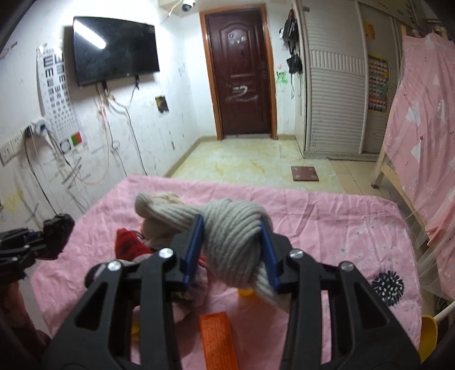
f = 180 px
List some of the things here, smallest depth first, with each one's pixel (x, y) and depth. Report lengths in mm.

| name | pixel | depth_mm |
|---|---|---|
| yellow plastic object | [247, 292] | 145 |
| red plaid cloth | [128, 246] | 157 |
| black bag | [294, 63] | 1382 |
| brown floor mat | [299, 173] | 1677 |
| dark red door | [239, 53] | 1994 |

